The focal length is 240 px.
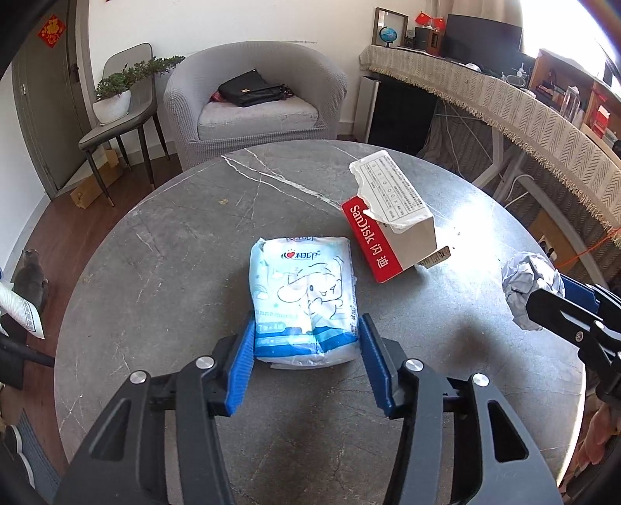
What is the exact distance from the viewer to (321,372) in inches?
4.47

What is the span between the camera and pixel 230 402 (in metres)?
0.07

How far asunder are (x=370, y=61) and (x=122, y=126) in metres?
1.43

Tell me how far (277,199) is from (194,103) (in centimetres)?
84.2

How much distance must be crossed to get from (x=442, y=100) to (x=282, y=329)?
1716mm

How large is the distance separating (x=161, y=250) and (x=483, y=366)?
0.24 metres

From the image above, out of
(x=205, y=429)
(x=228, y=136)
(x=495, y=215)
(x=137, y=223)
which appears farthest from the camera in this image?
(x=228, y=136)

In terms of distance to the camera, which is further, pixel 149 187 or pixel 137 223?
pixel 149 187

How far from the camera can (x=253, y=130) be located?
2.638 feet

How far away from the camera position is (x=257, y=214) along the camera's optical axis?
0.606ft

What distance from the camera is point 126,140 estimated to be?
1.10 meters

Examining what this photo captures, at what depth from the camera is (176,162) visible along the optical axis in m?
1.23

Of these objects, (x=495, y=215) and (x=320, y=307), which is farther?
(x=495, y=215)

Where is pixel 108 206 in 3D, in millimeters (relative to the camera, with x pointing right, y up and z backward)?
(-1134, 287, -977)

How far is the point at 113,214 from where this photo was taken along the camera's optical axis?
94.1 cm

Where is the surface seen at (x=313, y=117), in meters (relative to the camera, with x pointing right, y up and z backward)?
(0.022, 0.562, -0.846)

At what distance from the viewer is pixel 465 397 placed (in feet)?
0.20

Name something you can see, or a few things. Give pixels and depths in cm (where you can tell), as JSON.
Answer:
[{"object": "pale blue plastic tissue pack", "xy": [305, 301], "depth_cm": 11.6}, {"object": "torn red-and-white cardboard box", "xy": [392, 229]}, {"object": "grey armchair", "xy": [259, 121], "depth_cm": 78.6}, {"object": "potted plant", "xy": [116, 97]}]
